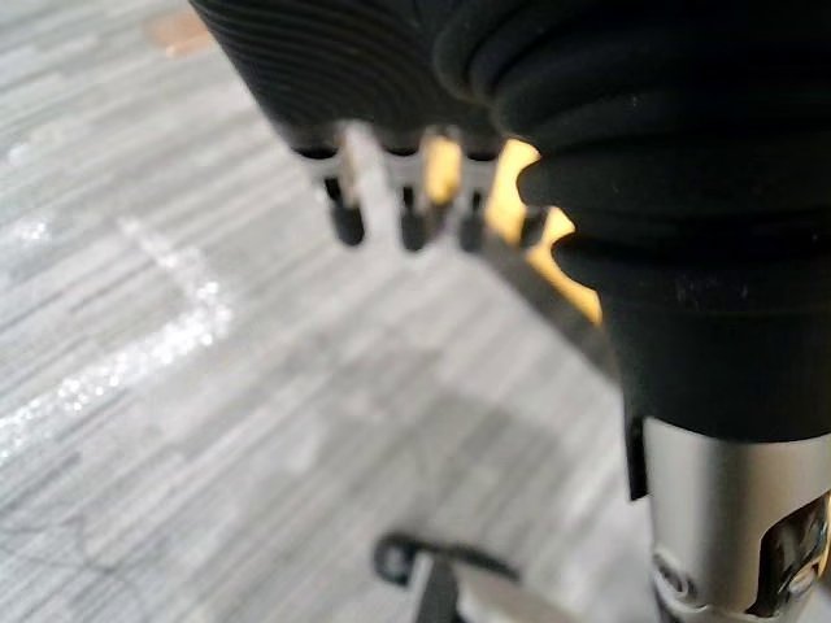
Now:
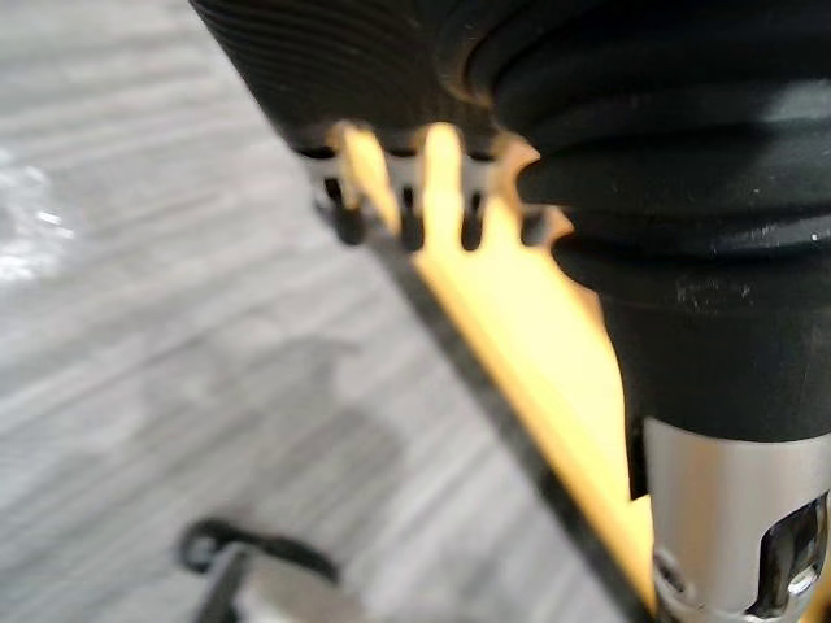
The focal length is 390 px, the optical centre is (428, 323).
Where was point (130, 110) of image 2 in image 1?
[251, 181]
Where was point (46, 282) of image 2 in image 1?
[221, 343]
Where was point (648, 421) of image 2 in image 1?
on the gripper
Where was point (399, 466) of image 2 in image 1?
[554, 465]
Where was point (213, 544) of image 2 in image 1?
[404, 555]
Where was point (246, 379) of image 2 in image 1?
[394, 399]
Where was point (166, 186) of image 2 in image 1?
[293, 239]
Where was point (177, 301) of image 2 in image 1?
[323, 339]
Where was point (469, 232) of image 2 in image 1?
on the gripper
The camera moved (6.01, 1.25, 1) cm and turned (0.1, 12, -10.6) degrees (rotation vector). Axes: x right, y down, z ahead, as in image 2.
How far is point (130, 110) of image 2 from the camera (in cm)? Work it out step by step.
Same point in image 1: (251, 181)
Lens distortion: small
Corrected for the turn = (251, 181) rotated by (-0.1, -12, 10.6) degrees = (176, 123)
Shift in x = 176 - 130 = 46 px
Pixels from centre = 176 - 428 = -252 px
Depth = (focal length * move right - pixels from centre * move ahead) / shift = (390 * 6.01 - (-252) * 1) / 46 = (2343.9 - (-252)) / 46 = 2595.9 / 46 = 56.4 cm
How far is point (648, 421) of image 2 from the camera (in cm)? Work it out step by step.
Same point in image 1: it moves with the camera, so can't triangulate
Estimated depth ≈ 7.5 cm
